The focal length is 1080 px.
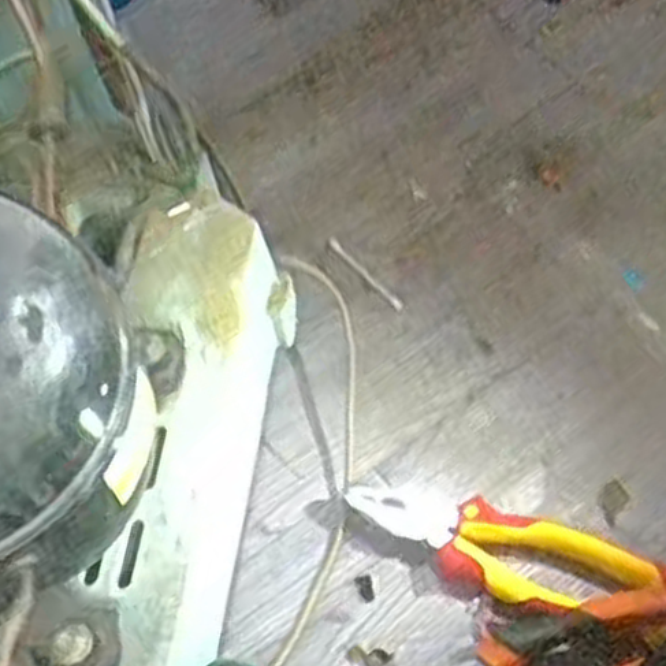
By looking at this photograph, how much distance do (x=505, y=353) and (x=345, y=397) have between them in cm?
10.6

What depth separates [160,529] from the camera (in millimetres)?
554

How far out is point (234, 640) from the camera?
59.1cm

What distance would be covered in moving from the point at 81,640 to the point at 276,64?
0.518 metres

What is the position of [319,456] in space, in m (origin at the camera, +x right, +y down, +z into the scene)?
(-0.008, 0.074, 0.640)

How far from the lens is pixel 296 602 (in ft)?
1.962

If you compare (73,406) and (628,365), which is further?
(628,365)

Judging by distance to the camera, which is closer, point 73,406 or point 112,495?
point 73,406

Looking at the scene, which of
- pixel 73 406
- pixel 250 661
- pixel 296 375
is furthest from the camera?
pixel 296 375

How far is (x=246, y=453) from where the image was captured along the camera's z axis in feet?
2.068

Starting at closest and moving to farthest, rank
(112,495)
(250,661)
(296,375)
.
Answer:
1. (112,495)
2. (250,661)
3. (296,375)

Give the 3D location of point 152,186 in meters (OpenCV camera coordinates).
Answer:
(-0.106, -0.085, 0.651)

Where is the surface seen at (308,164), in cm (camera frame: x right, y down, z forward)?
(-1.7, -11.9, 78.8)

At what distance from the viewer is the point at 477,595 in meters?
0.579

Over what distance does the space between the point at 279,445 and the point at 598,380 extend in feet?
0.647

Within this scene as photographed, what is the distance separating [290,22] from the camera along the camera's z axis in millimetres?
868

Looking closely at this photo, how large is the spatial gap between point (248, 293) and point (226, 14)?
34.2cm

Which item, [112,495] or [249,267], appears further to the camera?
[249,267]

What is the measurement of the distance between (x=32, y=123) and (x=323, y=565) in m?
0.282

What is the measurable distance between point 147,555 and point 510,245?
0.310 m

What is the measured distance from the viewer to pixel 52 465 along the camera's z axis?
42.2 cm

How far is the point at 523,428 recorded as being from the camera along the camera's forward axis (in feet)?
2.134

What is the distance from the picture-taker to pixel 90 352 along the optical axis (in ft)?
1.434
